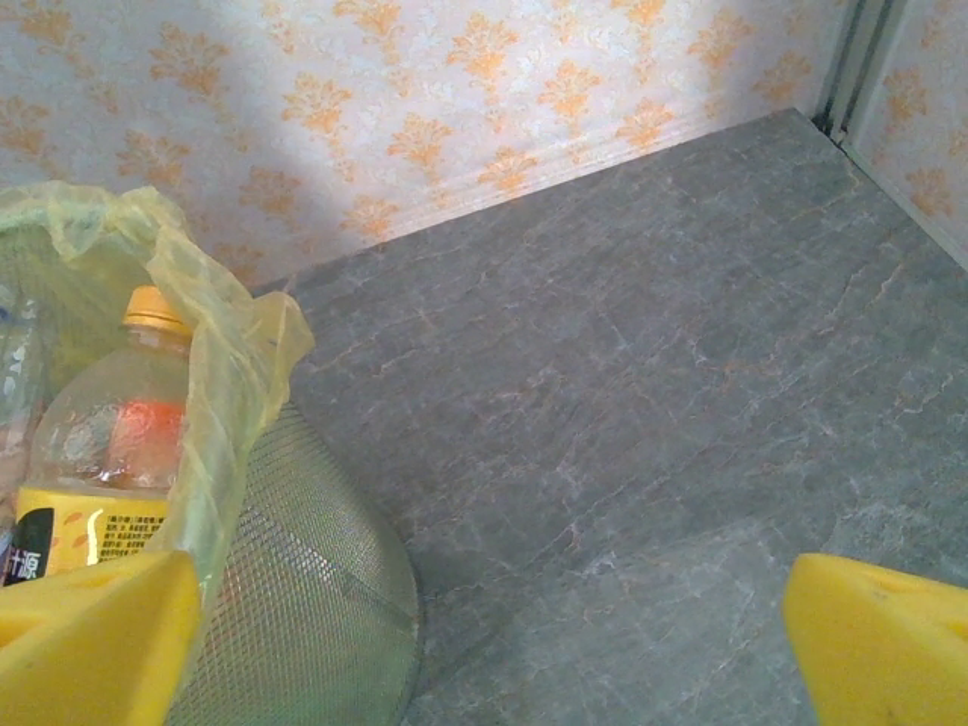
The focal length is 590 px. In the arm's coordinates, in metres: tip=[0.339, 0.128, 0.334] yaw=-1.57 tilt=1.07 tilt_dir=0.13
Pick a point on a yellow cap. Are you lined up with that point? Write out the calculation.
Yellow cap: pixel (148, 309)
Spot straight below the gripper: (612, 710)
Error right in the image: about -0.152 m
Error up in the image: about 0.122 m
Image right, in the arm's axes = (cos(yaw), sin(yaw)) = (cos(-1.57), sin(-1.57)) = (0.001, -1.000)
Image up, in the arm's axes = (-sin(yaw), cos(yaw)) = (1.000, 0.001)
Move = error right * image right + error up * image up = -0.152 * (0.001, -1.000) + 0.122 * (1.000, 0.001) = (0.122, 0.152) m
Goal = tip + move = (0.339, 0.128) + (0.122, 0.152) = (0.461, 0.280) m
Distance to move = sqrt(0.122^2 + 0.152^2) = 0.195 m
Lined up (within 0.02 m)? 0.195 >= 0.02, so no
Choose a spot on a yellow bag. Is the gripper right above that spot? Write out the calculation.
Yellow bag: pixel (79, 245)
Spot straight below the gripper: (612, 710)
Error right in the image: about -0.179 m
Error up in the image: about 0.146 m
Image right, in the arm's axes = (cos(yaw), sin(yaw)) = (cos(-1.57), sin(-1.57)) = (0.001, -1.000)
Image up, in the arm's axes = (-sin(yaw), cos(yaw)) = (1.000, 0.001)
Move = error right * image right + error up * image up = -0.179 * (0.001, -1.000) + 0.146 * (1.000, 0.001) = (0.146, 0.179) m
Goal = tip + move = (0.339, 0.128) + (0.146, 0.179) = (0.485, 0.307) m
Distance to move = sqrt(0.146^2 + 0.179^2) = 0.231 m
Lined up (within 0.02 m)? 0.231 >= 0.02, so no
